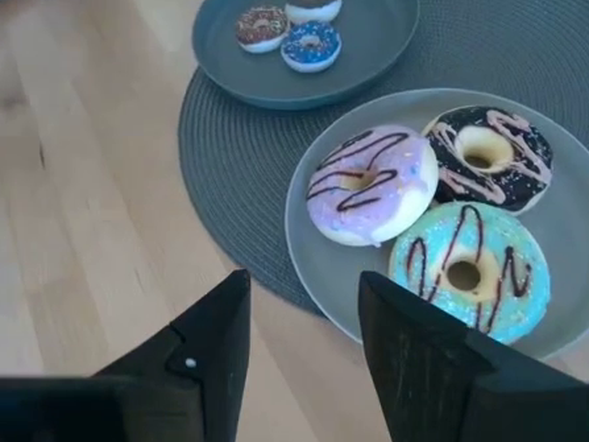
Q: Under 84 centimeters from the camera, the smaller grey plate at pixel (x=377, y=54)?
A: Yep.
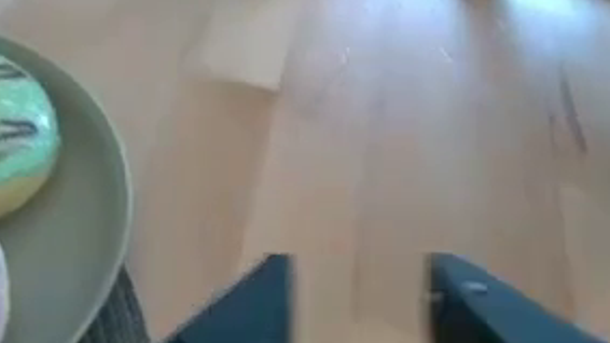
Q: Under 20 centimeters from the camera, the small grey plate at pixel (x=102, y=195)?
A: Nope.
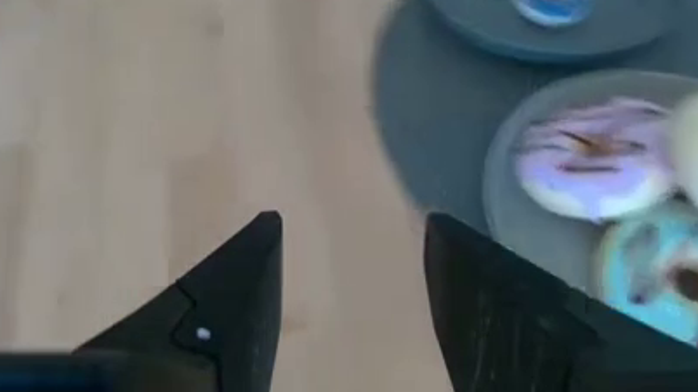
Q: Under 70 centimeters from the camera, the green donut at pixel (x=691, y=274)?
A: Yep.
